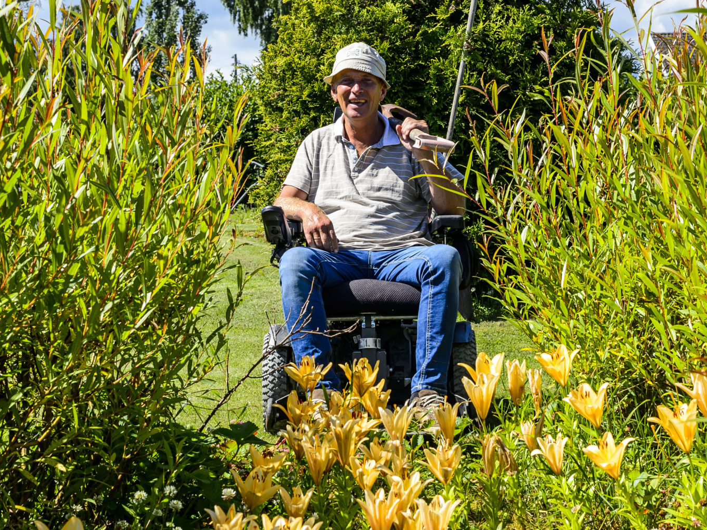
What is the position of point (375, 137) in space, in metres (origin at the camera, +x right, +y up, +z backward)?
(0.11, 0.65, -3.36)

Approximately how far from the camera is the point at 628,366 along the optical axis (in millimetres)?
1848

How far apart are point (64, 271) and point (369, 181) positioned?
2.22 meters

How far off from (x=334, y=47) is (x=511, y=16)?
1387 millimetres

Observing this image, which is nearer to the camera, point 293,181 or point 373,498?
point 373,498

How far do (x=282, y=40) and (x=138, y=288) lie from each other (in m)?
5.44

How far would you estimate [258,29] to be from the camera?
24.9 meters

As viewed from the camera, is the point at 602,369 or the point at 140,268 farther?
the point at 602,369

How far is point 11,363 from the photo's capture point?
1.31m

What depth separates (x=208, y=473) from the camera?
1.45 metres

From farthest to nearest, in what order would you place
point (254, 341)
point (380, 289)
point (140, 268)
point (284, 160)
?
point (284, 160) > point (254, 341) > point (380, 289) > point (140, 268)

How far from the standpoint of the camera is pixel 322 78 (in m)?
5.44

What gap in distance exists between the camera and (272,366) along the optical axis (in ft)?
9.33

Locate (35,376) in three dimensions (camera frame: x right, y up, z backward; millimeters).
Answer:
(-635, -222, -1308)

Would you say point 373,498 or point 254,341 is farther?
point 254,341

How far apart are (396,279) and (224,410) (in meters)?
0.95

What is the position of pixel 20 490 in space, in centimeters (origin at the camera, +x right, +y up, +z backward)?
(-68, -46, -133)

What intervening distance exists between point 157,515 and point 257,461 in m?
0.36

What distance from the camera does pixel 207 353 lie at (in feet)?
5.56

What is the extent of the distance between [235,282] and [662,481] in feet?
16.1

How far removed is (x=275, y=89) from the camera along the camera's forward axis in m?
6.39

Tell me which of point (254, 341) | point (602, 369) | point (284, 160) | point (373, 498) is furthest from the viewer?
point (284, 160)

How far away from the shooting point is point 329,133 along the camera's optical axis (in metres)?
3.36
